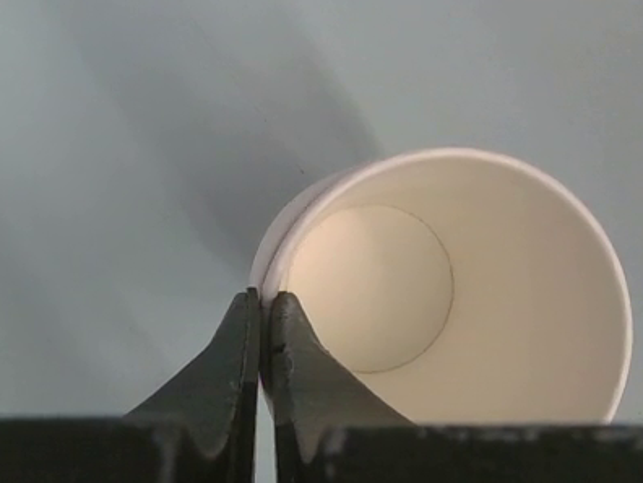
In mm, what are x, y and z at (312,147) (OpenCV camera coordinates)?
(-4, -43, 292)

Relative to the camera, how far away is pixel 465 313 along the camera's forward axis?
0.21 m

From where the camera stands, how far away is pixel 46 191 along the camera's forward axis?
28.0cm

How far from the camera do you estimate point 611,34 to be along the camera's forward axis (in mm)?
304

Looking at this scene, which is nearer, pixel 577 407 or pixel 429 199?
pixel 577 407

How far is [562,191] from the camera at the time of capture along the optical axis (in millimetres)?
156

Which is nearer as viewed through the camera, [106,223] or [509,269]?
[509,269]

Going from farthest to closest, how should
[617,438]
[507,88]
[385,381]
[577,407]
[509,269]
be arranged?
[507,88], [385,381], [509,269], [577,407], [617,438]

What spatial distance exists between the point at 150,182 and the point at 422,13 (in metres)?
0.15

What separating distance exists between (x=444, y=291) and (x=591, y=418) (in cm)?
7.3

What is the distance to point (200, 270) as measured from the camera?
29.1 cm

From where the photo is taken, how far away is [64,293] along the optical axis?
0.936 ft

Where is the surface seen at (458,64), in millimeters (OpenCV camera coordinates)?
(63, -82, 297)

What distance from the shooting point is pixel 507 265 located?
19.1 cm

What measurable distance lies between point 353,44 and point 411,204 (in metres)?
0.11

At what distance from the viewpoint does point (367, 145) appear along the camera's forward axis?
295mm

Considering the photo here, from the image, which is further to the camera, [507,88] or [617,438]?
[507,88]

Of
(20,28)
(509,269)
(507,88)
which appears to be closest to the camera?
(509,269)

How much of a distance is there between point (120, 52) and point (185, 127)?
0.145ft

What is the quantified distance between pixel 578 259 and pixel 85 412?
0.23 meters

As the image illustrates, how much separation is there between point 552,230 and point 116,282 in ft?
0.65

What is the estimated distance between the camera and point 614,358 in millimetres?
159

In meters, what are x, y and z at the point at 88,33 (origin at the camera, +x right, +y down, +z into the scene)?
(-0.105, -0.094, 0.276)
